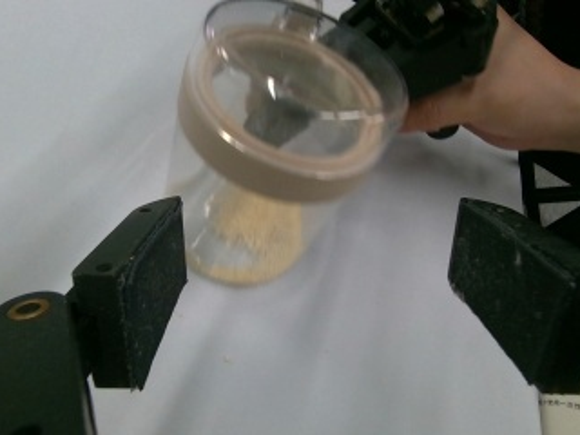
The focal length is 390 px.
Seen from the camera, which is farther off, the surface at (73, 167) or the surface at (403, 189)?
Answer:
surface at (403, 189)
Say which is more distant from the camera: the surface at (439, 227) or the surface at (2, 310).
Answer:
surface at (439, 227)
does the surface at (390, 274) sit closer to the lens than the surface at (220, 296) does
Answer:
no
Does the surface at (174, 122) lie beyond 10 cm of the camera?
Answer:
yes
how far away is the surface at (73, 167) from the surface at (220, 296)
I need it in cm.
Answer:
10.2
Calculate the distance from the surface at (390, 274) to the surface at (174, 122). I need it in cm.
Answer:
16.0
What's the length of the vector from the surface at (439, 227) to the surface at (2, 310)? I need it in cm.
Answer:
25.5
